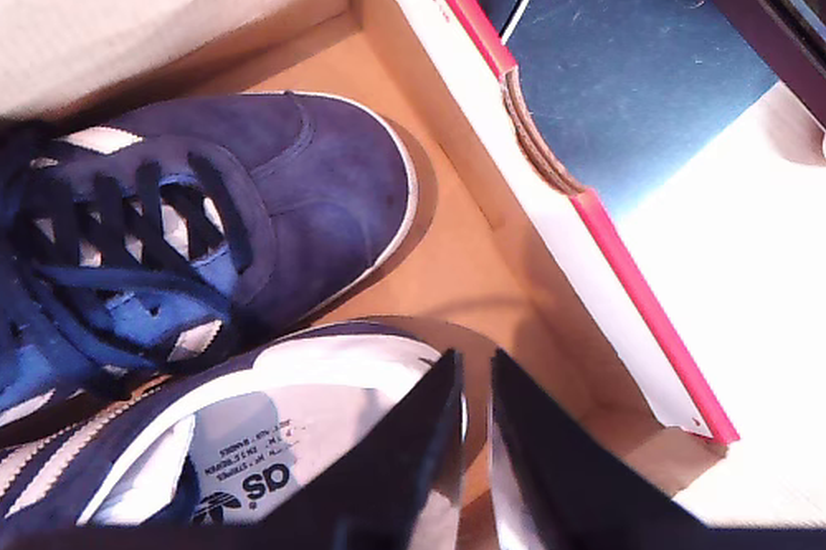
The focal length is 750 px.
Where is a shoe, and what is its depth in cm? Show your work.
Pixel: (161, 240)
Opposite edges: (106, 126), (187, 370)
Size in the image = √((187 - 106)² + (370 - 126)²) = 257 px
Physical size ≈ 8.6 cm
Distance = focal length · physical size / size in the image = 750 · 8.6 / 257 = 25.1 cm
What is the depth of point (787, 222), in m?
0.356
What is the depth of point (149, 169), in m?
0.245
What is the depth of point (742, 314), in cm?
34.3
